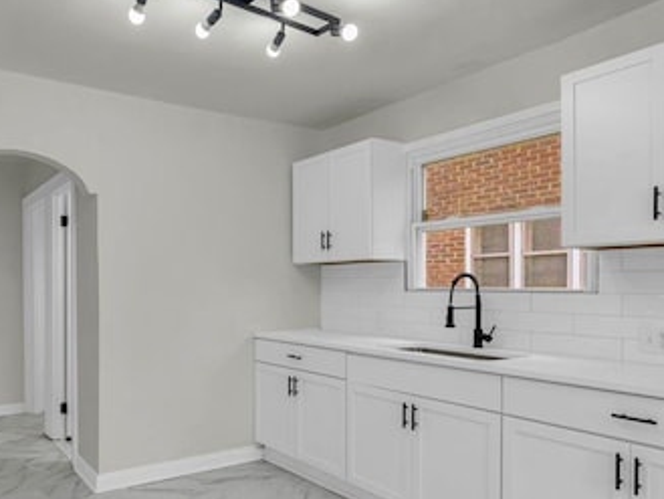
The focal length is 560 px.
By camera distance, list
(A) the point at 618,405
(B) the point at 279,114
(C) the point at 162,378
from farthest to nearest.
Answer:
(B) the point at 279,114
(C) the point at 162,378
(A) the point at 618,405

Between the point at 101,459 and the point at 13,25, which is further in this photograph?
the point at 101,459

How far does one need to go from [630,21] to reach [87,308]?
3.28 meters

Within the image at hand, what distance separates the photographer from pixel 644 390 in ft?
7.23

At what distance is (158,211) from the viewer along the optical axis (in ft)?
11.9

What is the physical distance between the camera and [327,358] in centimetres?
347

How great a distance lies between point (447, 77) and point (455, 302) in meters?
1.35

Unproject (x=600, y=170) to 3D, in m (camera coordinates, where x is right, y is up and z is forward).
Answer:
(1.10, 0.32, 2.74)

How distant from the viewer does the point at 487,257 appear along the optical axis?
3.69 metres

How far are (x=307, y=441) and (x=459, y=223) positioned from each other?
164cm

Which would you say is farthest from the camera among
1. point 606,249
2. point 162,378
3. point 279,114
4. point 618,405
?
point 279,114

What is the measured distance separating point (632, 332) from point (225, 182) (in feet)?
8.32

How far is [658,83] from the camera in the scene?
2.58 m

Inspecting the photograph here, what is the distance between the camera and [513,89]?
345cm

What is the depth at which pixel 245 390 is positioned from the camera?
399cm

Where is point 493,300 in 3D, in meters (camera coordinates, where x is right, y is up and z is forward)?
(0.87, -0.30, 3.46)

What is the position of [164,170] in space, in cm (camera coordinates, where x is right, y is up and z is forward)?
(-114, 53, 369)

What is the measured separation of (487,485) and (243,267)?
2.15 m

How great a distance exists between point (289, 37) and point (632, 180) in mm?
1676

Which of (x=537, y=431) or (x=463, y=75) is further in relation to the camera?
(x=463, y=75)

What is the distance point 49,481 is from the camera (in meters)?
3.27

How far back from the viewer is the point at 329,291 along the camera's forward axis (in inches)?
176

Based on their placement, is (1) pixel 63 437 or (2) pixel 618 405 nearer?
(2) pixel 618 405
